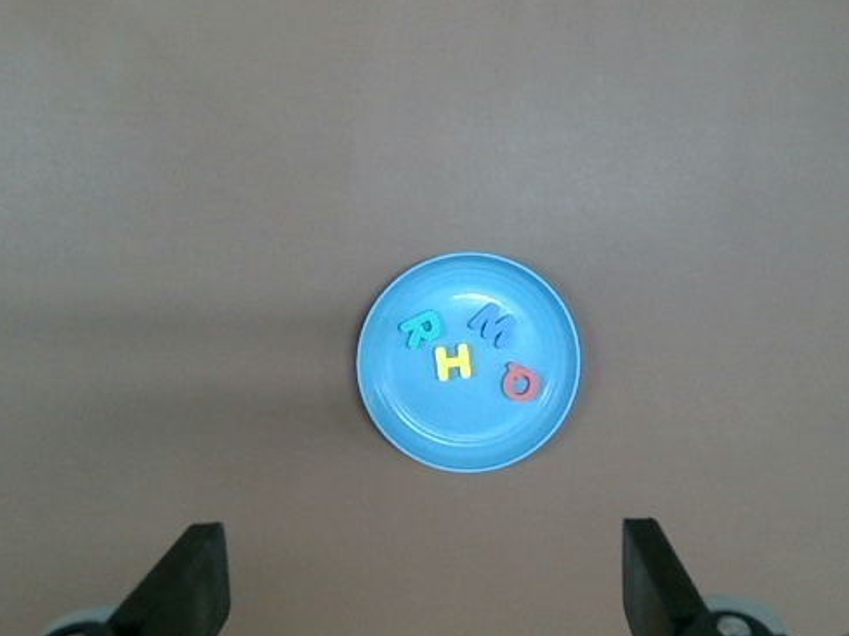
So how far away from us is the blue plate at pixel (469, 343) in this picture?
Roughly 61.5cm.

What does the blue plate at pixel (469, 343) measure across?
Roughly 19.7cm.

